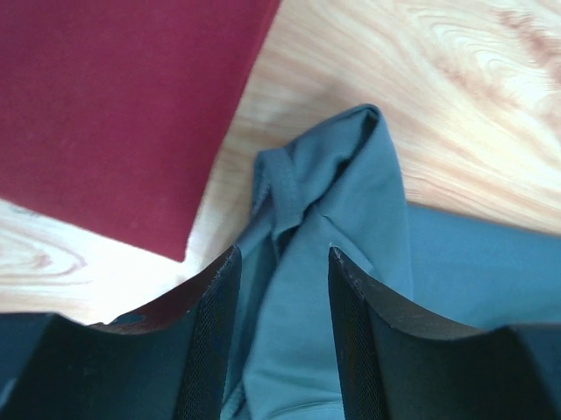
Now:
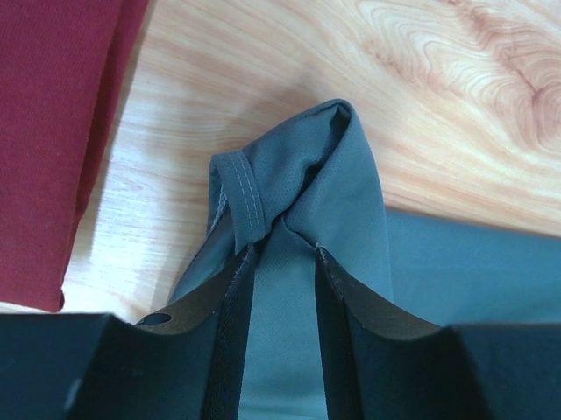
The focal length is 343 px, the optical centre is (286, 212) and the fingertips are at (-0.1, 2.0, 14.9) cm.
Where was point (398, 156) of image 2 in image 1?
[457, 157]
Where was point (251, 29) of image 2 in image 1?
[345, 46]
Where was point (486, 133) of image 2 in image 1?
[539, 142]
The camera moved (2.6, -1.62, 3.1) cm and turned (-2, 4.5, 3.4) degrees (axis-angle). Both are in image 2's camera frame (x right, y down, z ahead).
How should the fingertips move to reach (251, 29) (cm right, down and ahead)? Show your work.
Match in image 1: (345, 46)
Lens distortion: small
Corrected for the turn = (345, 46) rotated by (2, -4.5, -3.4) degrees = (308, 30)
Disparity in x = 308 - 251 = 57 px
Pixels from centre = 308 - 286 = 22 px
Depth = (focal length × move right - pixels from centre × move ahead) / disparity = (343 × 2.6 - 22 × 3.1) / 57 = (891.8 - 68.2) / 57 = 823.6 / 57 = 14.4 cm
Right of the camera = (x - centre x) × depth / focal length = (251 - 286) × 14.4 / 343 = -1.5 cm
Down from the camera = (y - centre y) × depth / focal length = (29 - 212) × 14.4 / 343 = -7.7 cm
Offset = (right, down, depth) - fingertips = (-1.5, -7.7, 14.4) - (-0.1, 2.0, 14.9) = (-1.4, -9.7, -0.5) cm
Would closing now pinch that exact spot? no
